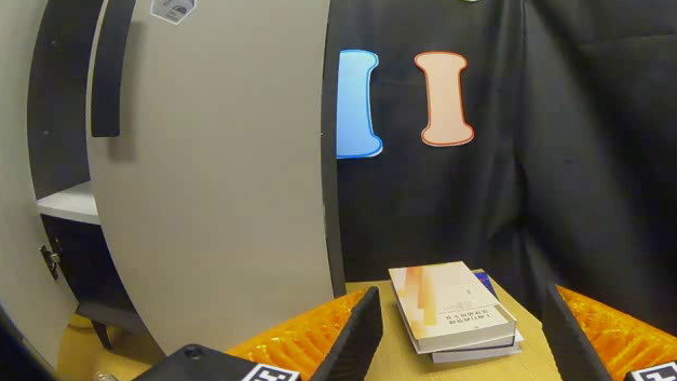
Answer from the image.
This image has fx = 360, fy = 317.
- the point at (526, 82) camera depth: 894 mm
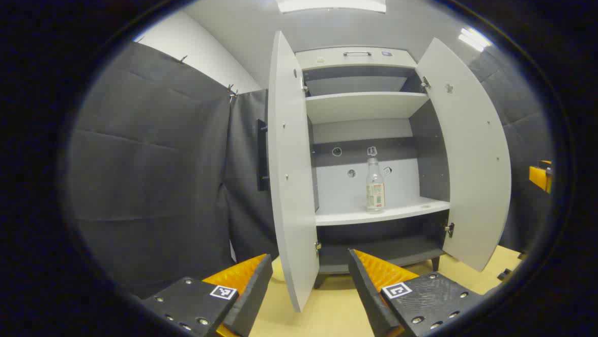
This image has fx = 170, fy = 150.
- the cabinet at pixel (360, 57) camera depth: 484 mm
